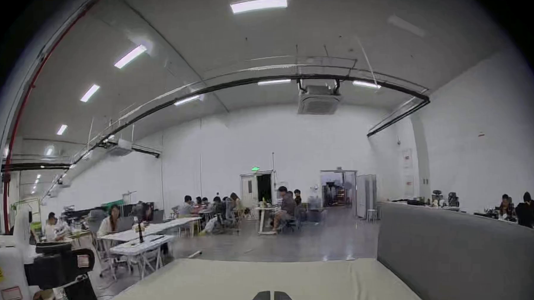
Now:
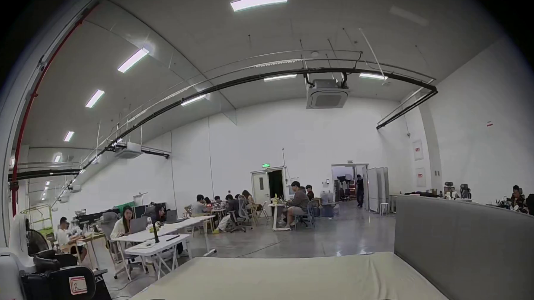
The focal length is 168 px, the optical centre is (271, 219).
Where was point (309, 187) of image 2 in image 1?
[297, 192]
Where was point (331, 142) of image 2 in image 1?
[321, 147]
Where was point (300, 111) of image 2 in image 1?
[292, 116]
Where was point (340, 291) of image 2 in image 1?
[320, 296]
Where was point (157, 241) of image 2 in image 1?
[141, 241]
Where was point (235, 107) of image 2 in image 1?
[228, 110]
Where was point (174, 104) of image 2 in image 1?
[168, 103]
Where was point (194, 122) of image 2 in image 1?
[186, 122]
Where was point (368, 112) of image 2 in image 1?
[359, 119]
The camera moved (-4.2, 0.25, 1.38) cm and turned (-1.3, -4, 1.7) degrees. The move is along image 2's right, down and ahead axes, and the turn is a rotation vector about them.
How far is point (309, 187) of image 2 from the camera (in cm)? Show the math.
Match in image 1: (297, 192)
Lens distortion: small
Without the rotation = (297, 192) rotated by (1.3, 4, -1.7) degrees = (308, 187)
Disparity in x = 308 - 309 = -1 px, too small to triangulate
Depth by eye ≈ 550.5 cm
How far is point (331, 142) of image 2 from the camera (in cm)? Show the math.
Match in image 1: (321, 147)
Lens distortion: too large to triangulate
Depth by eye ≈ 639.0 cm
